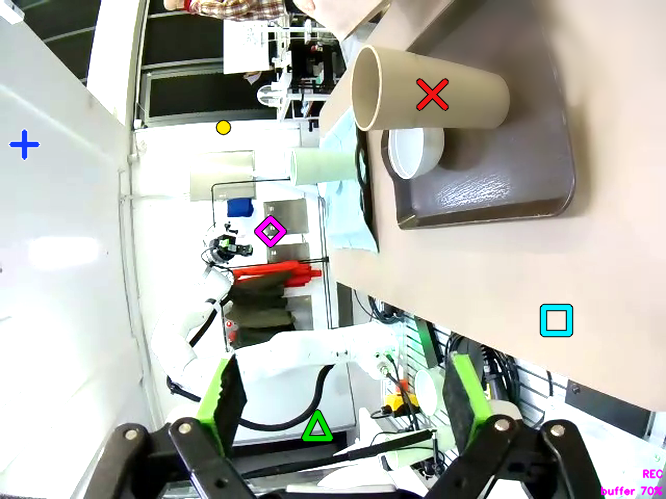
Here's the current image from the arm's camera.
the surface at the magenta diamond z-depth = 4.4 m
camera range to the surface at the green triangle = 4.4 m
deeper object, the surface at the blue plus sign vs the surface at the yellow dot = The surface at the yellow dot
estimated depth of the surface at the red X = 0.3 m
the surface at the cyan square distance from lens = 0.3 m
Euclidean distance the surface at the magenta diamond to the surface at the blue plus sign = 3.0 m
